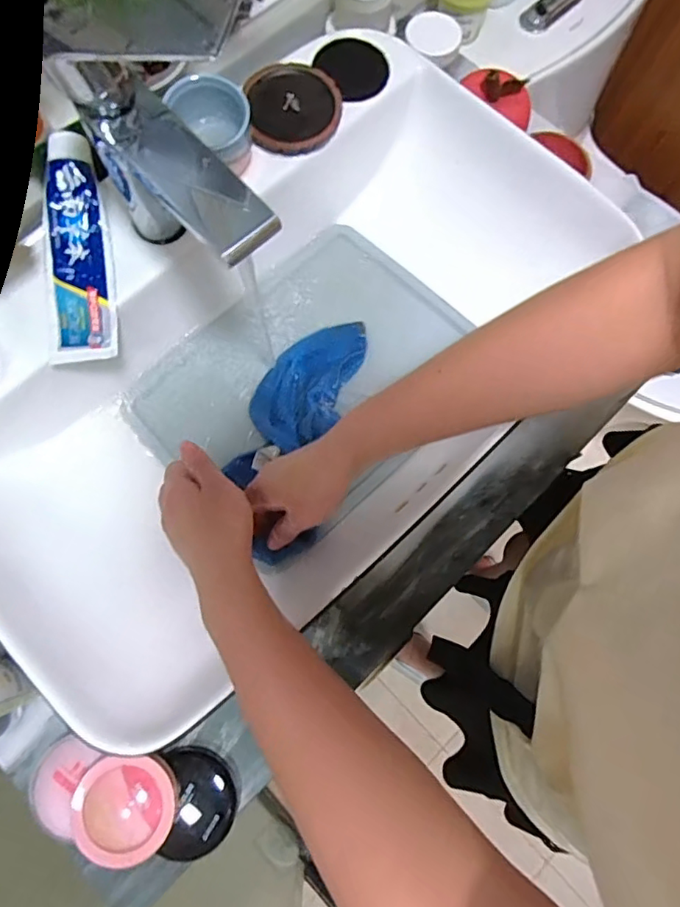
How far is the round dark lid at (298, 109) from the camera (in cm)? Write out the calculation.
Edge pixels: (247, 101), (342, 101)
Physical span ≈ 8.4 cm
Span in pixels = 342 - 247 = 95 px
Focal length ≈ 550 px
Depth = focal length × physical span / span in pixels = 550 × 8.4 / 95 = 48.6 cm
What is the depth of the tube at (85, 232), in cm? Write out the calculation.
Edge pixels: (72, 131), (87, 361)
Physical span ≈ 18.7 cm
Span in pixels = √((87 - 72)² + (361 - 131)²) = 230 px
Depth = focal length × physical span / span in pixels = 550 × 18.7 / 230 = 44.7 cm
